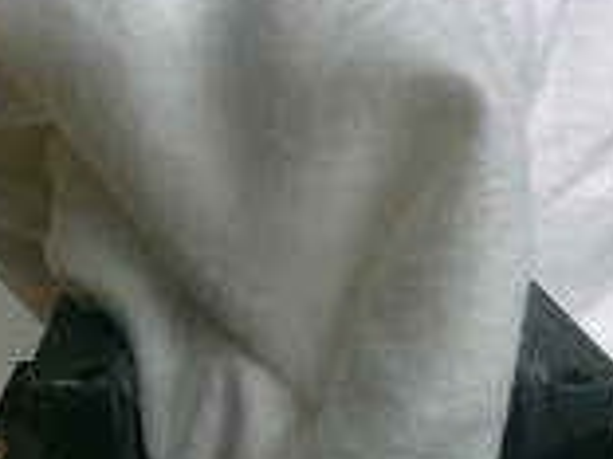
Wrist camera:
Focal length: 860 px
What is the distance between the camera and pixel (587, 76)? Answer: Around 4.2 in
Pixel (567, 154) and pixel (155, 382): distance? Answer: Around 2.2 in
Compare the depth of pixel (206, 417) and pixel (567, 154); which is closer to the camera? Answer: Pixel (206, 417)
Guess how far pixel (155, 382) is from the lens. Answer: Around 3.2 in
